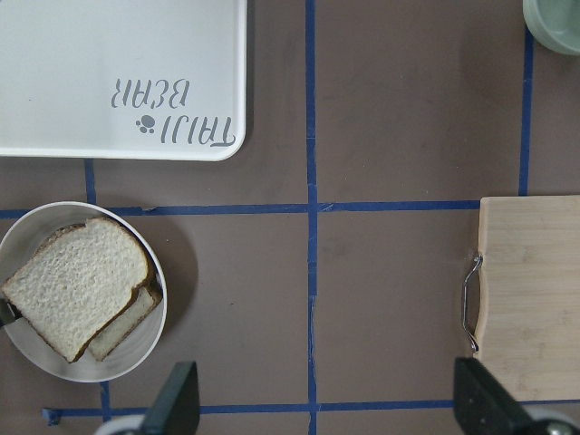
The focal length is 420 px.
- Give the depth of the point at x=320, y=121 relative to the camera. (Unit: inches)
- Its depth is about 18.0 in.
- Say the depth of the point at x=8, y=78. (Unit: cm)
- Roughly 44.6 cm from the viewpoint.
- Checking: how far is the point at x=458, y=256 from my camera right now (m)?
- The camera is 0.479 m from the point at x=458, y=256.
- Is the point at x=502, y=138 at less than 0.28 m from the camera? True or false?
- False.
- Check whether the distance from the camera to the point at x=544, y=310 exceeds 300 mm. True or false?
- True.
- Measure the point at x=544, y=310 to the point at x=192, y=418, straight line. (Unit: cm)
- 46.1 cm or so.
